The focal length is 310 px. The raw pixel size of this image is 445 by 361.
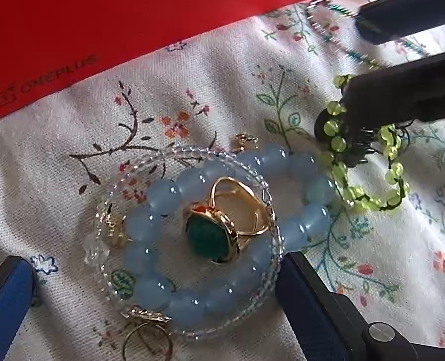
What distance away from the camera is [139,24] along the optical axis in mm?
124

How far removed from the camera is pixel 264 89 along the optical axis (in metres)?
0.147

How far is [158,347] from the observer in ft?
0.347

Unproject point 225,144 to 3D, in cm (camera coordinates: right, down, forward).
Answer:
(0.1, -1.3, 13.3)

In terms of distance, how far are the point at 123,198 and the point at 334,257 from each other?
8.0 cm

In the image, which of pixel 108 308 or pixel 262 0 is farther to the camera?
pixel 262 0

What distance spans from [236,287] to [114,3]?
0.102 metres

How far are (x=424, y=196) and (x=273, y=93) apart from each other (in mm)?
85

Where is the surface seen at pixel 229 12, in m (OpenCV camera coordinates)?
(0.005, -0.074, 0.150)

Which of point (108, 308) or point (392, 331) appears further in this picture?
point (108, 308)

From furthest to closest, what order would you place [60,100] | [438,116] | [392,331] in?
1. [60,100]
2. [438,116]
3. [392,331]

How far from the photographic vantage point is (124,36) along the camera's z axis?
12.4cm

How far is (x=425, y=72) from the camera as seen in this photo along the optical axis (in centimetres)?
9.8

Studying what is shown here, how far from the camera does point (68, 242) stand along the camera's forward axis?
0.109 meters

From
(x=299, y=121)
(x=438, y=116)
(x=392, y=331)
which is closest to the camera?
(x=392, y=331)

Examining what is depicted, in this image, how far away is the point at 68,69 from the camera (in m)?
0.120

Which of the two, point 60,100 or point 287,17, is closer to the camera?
point 60,100

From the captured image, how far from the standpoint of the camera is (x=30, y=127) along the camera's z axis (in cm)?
11.8

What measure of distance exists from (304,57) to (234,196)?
0.080 m

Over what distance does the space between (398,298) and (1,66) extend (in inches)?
6.64

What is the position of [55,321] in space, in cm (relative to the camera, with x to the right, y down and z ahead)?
(-5.0, 4.5, 9.9)

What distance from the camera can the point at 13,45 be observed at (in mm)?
95

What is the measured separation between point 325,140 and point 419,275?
2.81 inches
